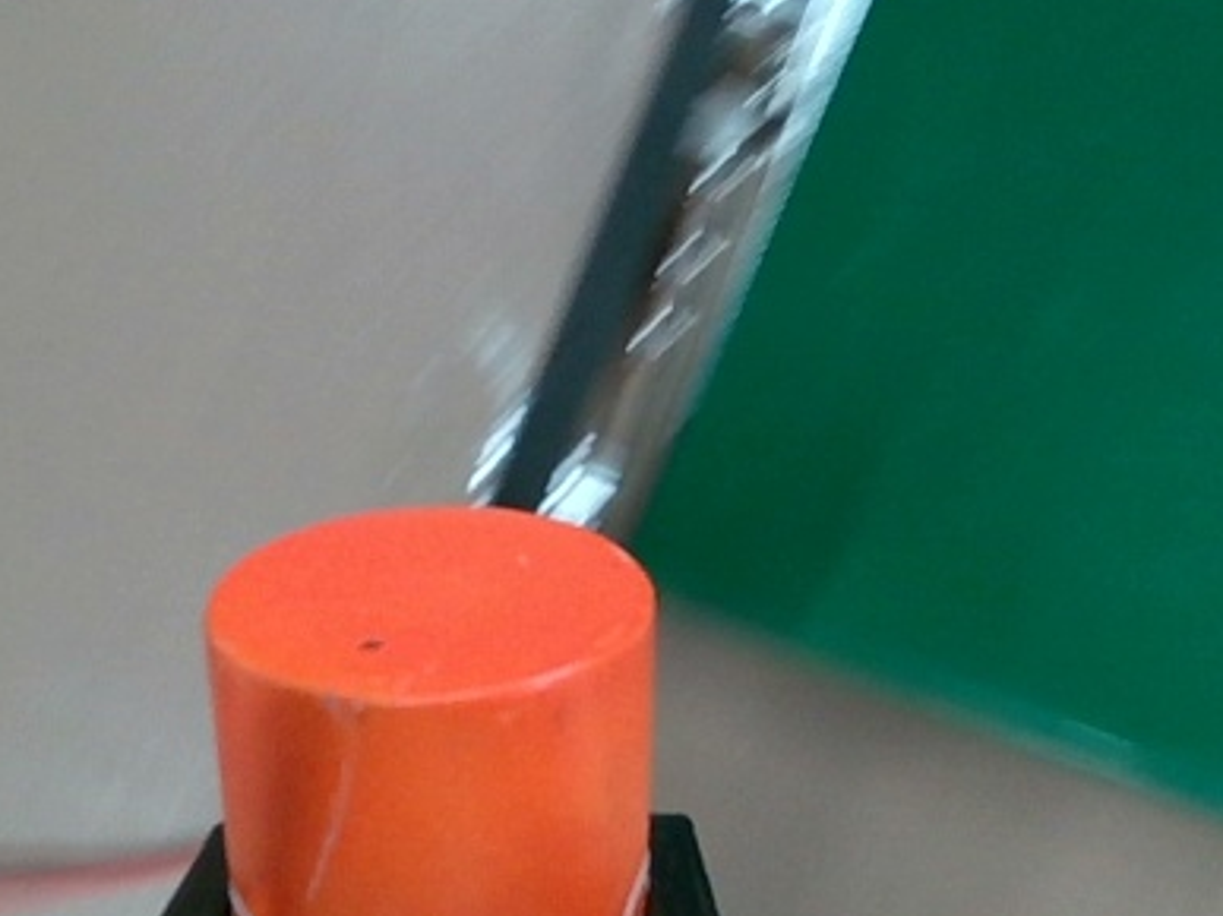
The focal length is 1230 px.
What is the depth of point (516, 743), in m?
0.109
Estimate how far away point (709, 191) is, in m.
0.213
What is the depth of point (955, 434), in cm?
20.5
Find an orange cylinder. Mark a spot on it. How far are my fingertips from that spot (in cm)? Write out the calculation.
Where the fingertips would meet: pixel (454, 884), depth ≈ 16.4 cm
Orange cylinder: pixel (434, 674), depth ≈ 10.9 cm
Forward = object depth - fingertip depth = 10.9 - 16.4 = -5.5 cm
Right of the fingertips ≈ 0.2 cm
Down from the fingertips ≈ -4.0 cm
Straight-line distance = √(forward² + right² + down²) = √((-5.5)² + 0.2² + (-4.0)²) = 6.8 cm
